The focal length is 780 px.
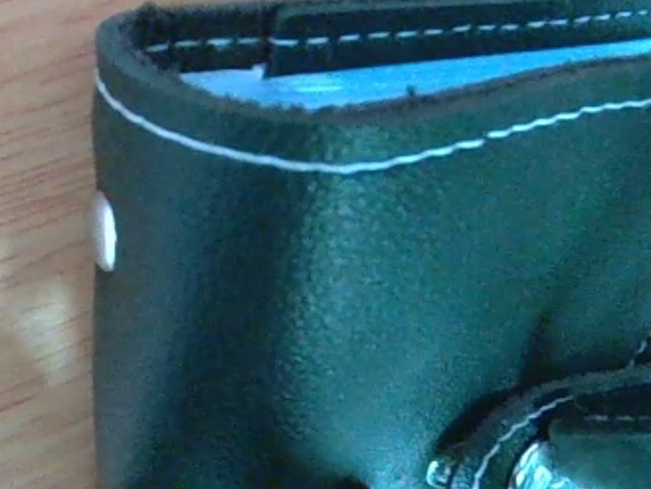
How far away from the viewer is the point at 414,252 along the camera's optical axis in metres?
0.066

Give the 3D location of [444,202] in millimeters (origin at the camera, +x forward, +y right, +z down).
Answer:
(65, 9, -3)

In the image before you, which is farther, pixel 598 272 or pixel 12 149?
pixel 598 272

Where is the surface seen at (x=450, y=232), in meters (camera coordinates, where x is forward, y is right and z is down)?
(0.067, 0.010, -0.001)

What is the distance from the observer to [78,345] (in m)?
0.078

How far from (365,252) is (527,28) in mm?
33

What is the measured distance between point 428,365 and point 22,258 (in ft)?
0.132

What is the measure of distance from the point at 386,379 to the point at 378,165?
0.025 meters

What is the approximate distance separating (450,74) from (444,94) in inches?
0.66

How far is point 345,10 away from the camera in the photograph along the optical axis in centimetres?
6.8

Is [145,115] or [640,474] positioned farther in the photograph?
[640,474]

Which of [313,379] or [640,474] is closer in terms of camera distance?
[313,379]

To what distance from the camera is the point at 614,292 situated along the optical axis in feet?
0.295

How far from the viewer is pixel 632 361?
101mm

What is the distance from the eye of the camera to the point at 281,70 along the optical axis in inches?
2.67

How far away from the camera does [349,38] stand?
0.230ft

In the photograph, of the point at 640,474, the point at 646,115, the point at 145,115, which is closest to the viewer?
the point at 145,115

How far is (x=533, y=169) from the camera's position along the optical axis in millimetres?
69

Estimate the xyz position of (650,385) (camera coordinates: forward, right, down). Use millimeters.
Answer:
(91, 36, 16)

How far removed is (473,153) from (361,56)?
1.5 centimetres

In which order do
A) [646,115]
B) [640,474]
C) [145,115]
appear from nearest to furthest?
[145,115] < [646,115] < [640,474]

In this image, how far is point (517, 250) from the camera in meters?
0.075
